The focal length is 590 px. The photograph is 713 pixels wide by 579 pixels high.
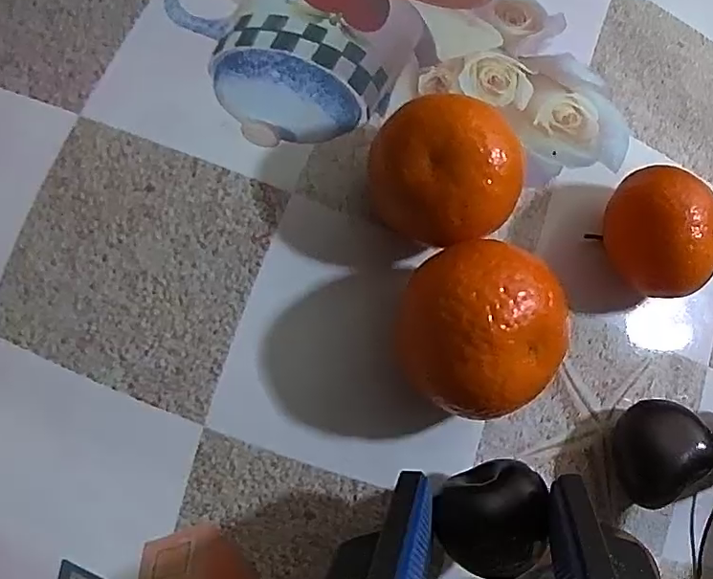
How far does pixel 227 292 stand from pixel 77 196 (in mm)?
50

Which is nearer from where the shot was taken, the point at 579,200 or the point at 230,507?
the point at 230,507

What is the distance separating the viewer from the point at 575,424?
147 mm

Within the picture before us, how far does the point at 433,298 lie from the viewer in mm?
118

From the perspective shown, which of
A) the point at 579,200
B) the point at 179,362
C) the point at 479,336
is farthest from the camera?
the point at 579,200

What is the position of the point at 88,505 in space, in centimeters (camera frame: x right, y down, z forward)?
(-6.8, 5.0, 12.7)

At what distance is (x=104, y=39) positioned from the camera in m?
0.151

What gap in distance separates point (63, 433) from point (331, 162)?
0.097m

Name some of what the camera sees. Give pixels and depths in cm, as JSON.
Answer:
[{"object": "dark cherry", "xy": [494, 514], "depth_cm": 11.2}]

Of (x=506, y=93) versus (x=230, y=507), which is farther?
(x=506, y=93)

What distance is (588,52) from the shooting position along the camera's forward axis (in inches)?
6.71

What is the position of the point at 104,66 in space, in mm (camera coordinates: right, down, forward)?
(-74, -63, 149)

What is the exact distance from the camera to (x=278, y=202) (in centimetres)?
14.9

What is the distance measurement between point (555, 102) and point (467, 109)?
54 mm

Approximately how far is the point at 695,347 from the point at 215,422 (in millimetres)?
139

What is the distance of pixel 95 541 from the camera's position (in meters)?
0.126

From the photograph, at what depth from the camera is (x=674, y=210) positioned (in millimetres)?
129

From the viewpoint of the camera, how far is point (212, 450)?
13.5 cm
